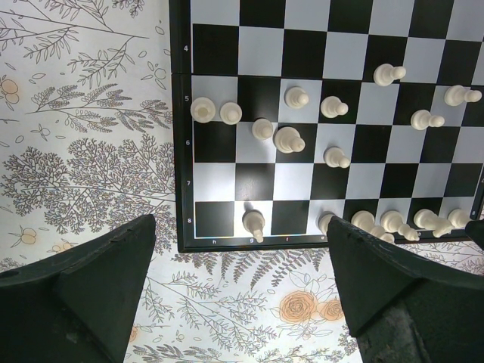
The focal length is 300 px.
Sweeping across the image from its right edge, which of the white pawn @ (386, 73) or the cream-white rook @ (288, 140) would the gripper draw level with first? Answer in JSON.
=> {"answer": "the white pawn"}
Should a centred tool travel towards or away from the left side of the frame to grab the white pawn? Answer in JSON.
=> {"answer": "away from"}
